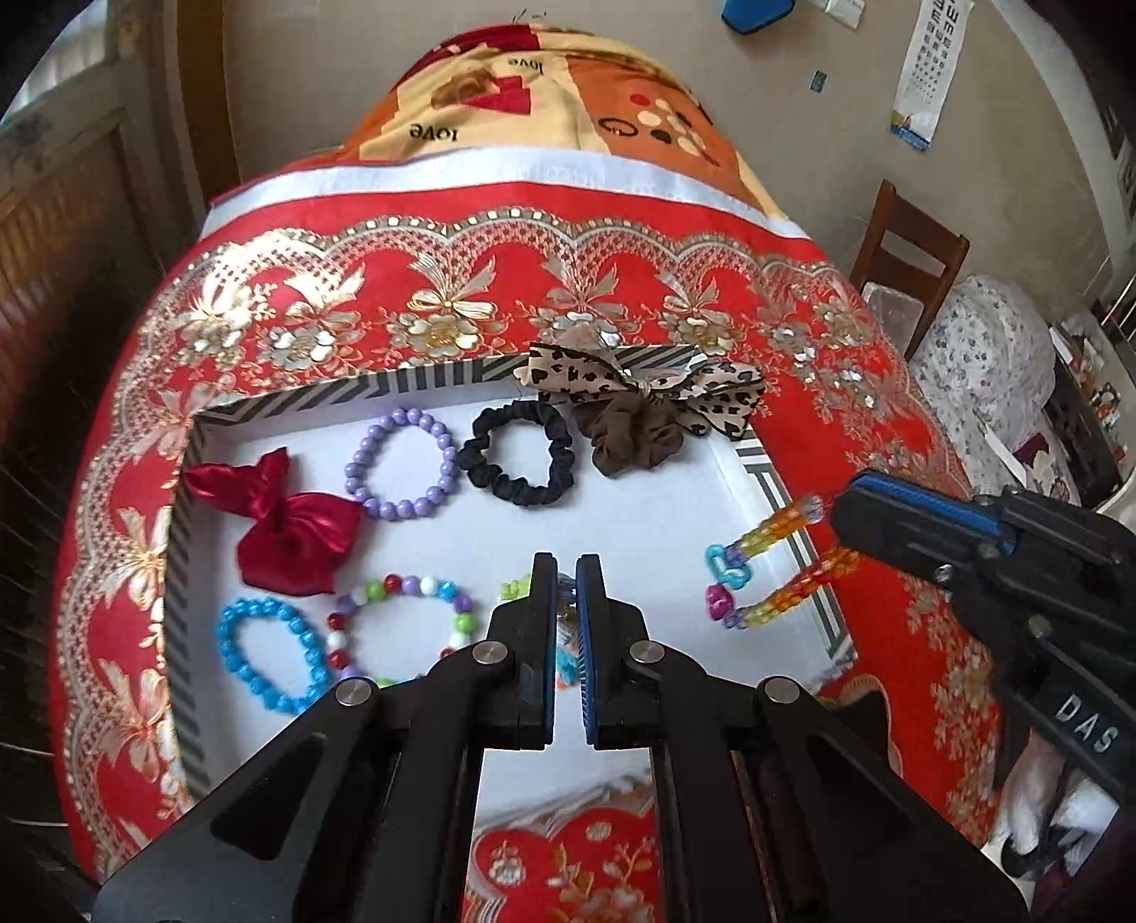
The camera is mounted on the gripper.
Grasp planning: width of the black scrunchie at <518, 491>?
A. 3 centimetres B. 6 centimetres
B.

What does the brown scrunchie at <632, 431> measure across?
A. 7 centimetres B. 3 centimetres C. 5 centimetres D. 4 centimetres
C.

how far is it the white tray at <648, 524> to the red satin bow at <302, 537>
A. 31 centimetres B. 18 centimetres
B.

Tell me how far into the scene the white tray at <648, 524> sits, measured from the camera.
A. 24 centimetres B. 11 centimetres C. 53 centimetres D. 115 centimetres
A.

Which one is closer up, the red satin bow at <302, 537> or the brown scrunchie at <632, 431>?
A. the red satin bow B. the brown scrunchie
A.

